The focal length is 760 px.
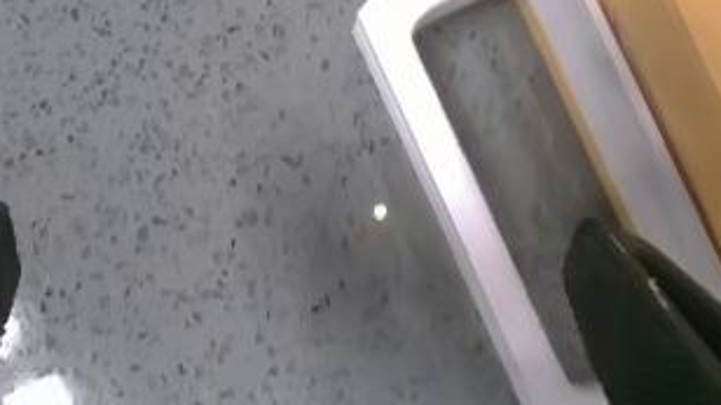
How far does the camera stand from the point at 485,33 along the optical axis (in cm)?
27.1

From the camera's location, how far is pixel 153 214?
25.1 cm

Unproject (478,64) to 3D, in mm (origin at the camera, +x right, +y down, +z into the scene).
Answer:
(38, -46, 270)

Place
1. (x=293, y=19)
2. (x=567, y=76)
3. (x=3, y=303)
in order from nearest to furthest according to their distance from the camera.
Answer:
(x=3, y=303) → (x=567, y=76) → (x=293, y=19)

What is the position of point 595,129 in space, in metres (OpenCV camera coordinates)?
(0.067, -0.020, 0.240)

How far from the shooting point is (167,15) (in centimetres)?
25.9

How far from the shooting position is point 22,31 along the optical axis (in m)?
0.253

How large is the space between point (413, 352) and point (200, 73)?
4.64 inches

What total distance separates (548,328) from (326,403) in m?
0.077

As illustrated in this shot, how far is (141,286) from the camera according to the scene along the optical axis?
0.247m

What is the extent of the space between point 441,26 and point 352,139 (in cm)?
4.8

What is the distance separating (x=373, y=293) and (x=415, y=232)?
25mm

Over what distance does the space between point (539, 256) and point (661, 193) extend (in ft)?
0.171

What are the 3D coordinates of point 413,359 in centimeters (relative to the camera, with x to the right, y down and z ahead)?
(1.7, 5.2, 25.5)

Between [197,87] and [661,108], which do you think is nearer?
[661,108]

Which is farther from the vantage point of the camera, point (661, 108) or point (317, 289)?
point (317, 289)

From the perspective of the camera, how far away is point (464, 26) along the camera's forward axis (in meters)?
0.271

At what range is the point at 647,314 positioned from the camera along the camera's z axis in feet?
0.346

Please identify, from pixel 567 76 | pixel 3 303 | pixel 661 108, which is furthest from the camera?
pixel 567 76

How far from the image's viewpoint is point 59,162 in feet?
0.816

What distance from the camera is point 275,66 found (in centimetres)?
26.1

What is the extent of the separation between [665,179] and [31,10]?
205 mm

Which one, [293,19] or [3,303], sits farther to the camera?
[293,19]
